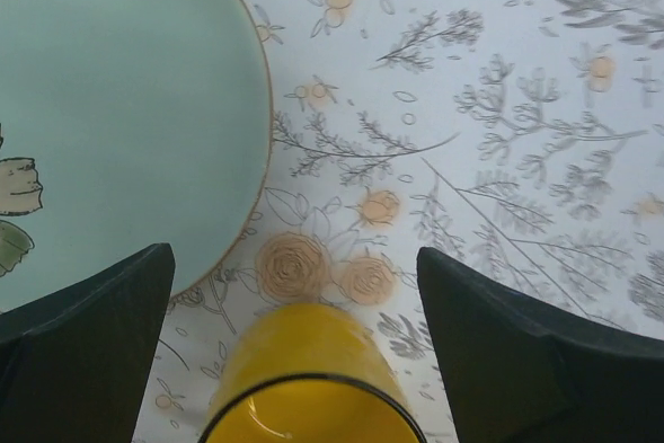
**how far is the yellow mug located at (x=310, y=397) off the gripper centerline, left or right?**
right: 0.3 inches

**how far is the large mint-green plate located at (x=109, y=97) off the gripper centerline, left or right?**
left: 3.7 inches

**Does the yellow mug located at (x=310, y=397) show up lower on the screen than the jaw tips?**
yes

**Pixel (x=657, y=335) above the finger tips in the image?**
no

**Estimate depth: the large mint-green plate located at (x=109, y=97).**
around 8.7 inches

